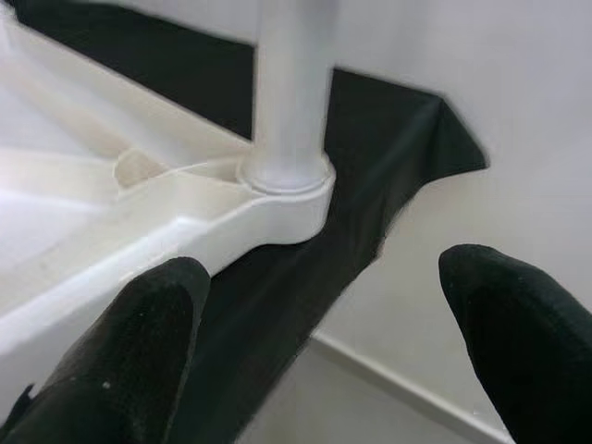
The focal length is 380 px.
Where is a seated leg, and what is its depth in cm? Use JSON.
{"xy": [290, 92], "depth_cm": 19.3}
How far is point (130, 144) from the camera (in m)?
0.281
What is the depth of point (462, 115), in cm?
49.0
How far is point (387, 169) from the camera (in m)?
0.331
